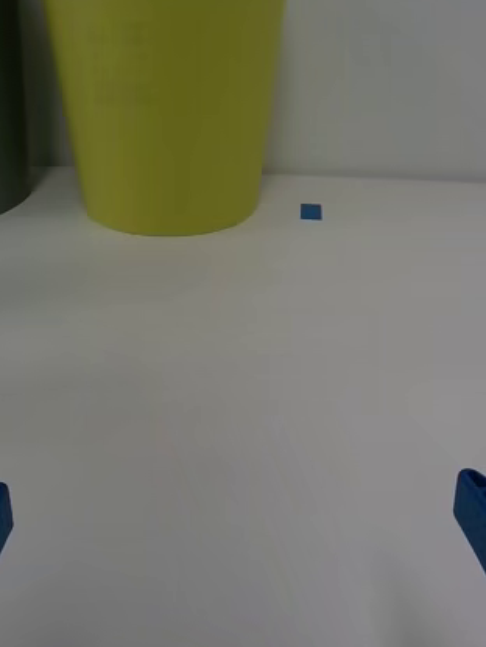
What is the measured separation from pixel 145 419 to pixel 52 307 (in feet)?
0.43

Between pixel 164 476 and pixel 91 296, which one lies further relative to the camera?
pixel 91 296

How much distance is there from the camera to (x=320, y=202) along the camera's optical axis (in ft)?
1.89

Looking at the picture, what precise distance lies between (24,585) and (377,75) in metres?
0.54

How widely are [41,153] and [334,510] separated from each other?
512 mm

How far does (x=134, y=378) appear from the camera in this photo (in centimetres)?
33.9

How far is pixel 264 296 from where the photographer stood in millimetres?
422

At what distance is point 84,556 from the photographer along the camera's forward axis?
24.1 centimetres

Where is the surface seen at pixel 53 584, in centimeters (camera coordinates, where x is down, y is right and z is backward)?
(9.9, -7.2, -23.0)

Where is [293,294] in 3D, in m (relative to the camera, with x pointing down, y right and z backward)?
(-0.020, 0.035, -0.426)

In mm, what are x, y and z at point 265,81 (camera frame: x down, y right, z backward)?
(-192, 18, -480)

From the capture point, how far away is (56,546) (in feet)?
0.80

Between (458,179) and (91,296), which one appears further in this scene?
(458,179)

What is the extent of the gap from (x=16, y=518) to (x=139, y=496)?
0.05 meters

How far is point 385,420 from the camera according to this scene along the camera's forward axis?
1.041 ft

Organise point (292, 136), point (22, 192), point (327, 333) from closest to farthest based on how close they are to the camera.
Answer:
point (327, 333)
point (22, 192)
point (292, 136)

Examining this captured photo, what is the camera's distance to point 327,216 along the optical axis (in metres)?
0.55

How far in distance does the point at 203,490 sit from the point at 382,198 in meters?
0.41

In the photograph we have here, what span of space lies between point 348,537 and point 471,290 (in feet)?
0.82

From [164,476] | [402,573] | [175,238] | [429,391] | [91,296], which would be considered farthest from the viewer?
[175,238]

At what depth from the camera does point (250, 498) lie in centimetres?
27.0

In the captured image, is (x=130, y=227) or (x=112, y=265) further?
(x=130, y=227)

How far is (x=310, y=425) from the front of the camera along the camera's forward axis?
0.31 meters
